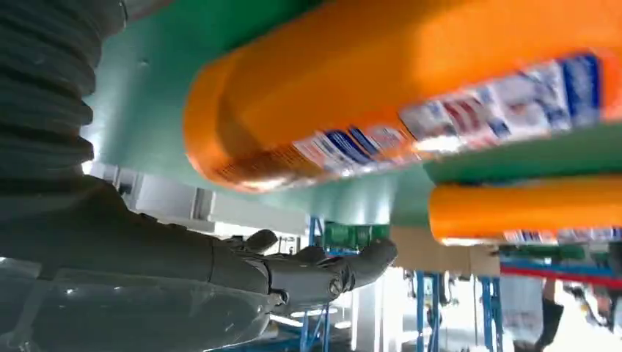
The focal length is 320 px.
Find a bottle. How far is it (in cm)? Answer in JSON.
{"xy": [562, 210], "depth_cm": 31.3}
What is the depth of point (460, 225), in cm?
37.5
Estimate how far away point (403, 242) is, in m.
0.84
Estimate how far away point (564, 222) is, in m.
0.32
